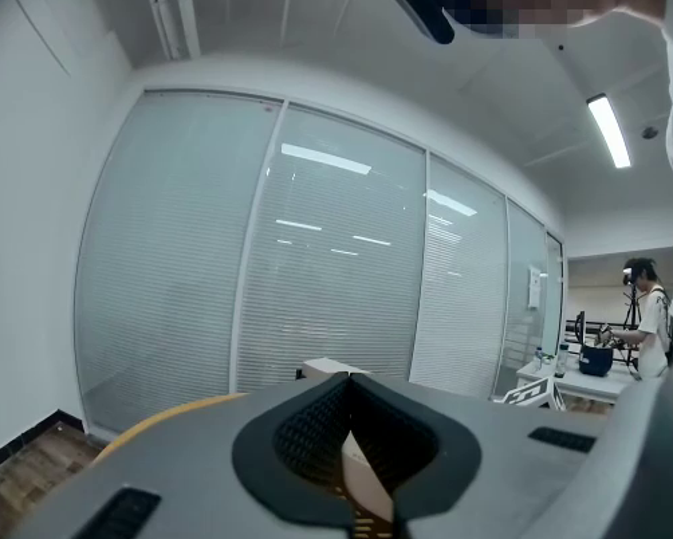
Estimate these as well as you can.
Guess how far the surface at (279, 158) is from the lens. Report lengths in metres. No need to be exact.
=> 1.1 m
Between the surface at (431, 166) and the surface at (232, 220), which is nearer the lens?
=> the surface at (232, 220)
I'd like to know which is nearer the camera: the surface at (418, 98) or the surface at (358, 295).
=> the surface at (358, 295)
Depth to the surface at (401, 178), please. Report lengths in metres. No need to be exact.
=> 1.3 m
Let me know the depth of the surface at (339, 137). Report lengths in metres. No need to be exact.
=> 1.2 m
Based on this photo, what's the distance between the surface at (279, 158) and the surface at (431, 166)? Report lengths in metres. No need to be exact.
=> 1.2 m
